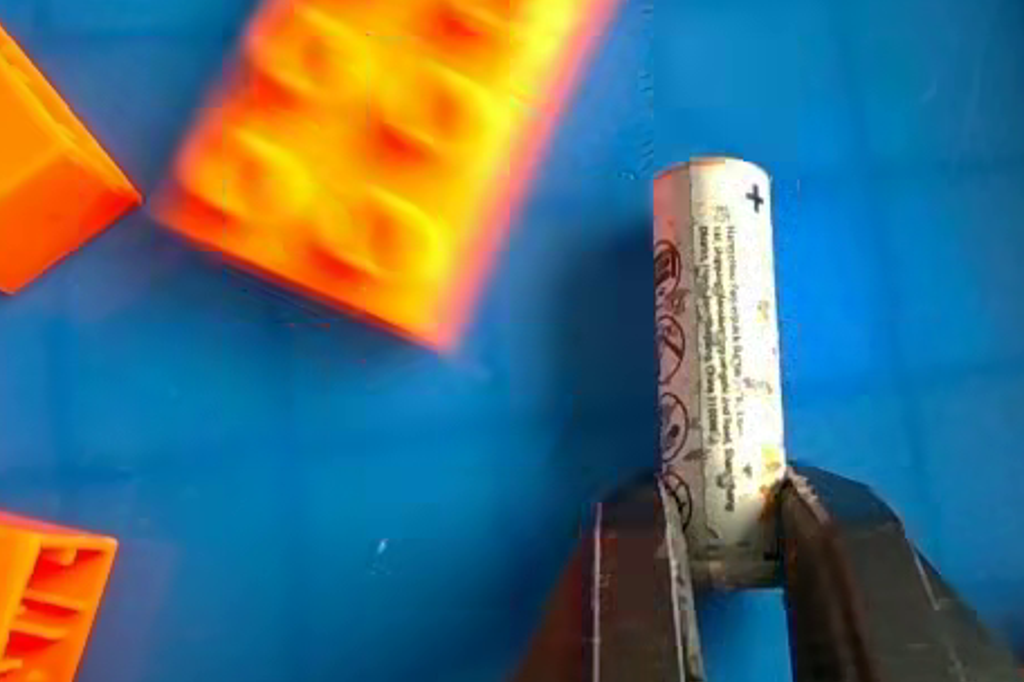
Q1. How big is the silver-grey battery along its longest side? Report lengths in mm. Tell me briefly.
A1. 46 mm or so.

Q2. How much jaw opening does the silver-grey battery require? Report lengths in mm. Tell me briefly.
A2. Best guess: 13 mm.

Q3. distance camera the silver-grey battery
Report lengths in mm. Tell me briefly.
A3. Approximately 94 mm.

